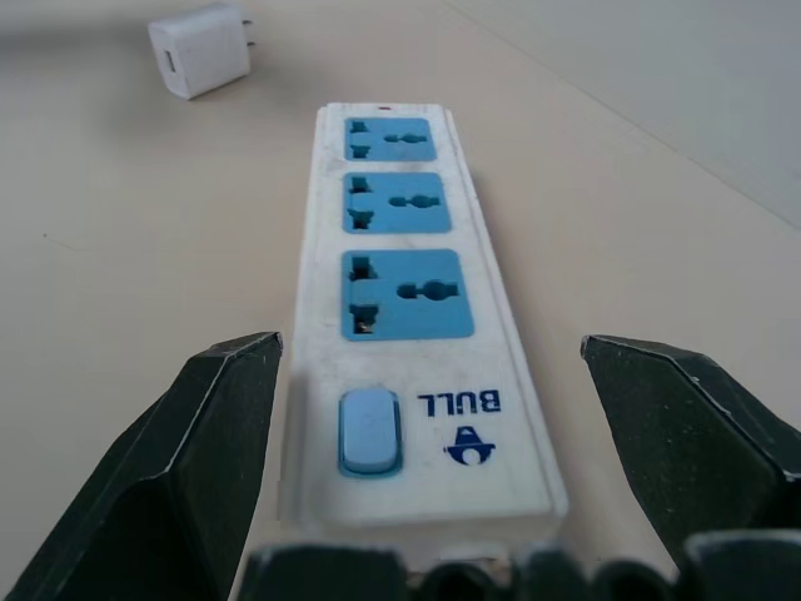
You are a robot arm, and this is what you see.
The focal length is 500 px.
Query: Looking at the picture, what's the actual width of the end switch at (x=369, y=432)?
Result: Around 0.011 metres across.
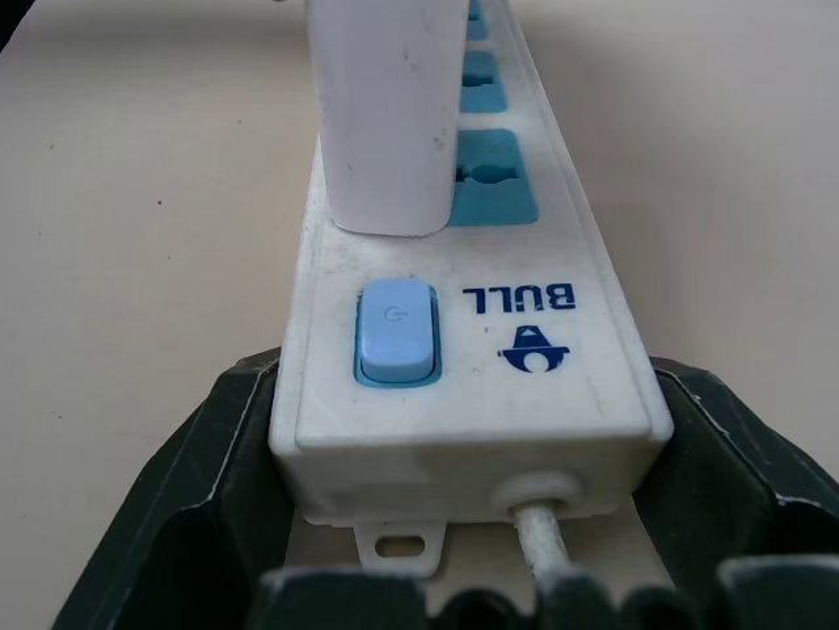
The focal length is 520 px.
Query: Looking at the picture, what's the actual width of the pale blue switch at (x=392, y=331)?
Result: Around 0.012 metres across.
